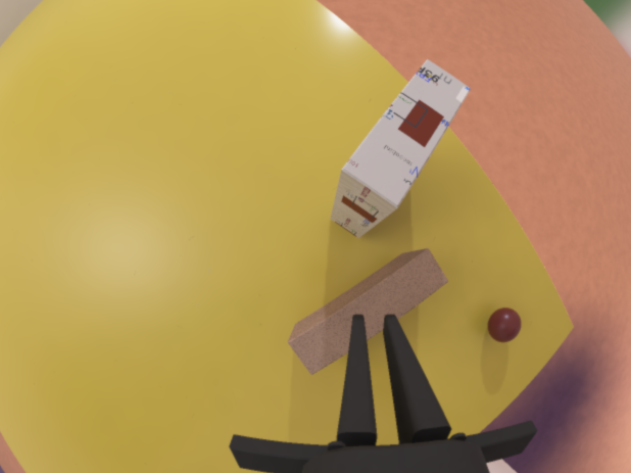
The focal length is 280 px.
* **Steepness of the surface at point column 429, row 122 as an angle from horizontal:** 0 degrees
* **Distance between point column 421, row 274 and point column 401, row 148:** 92 millimetres
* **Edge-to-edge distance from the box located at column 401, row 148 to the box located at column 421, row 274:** 32 millimetres
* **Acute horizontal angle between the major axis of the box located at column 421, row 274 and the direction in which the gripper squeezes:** 34 degrees
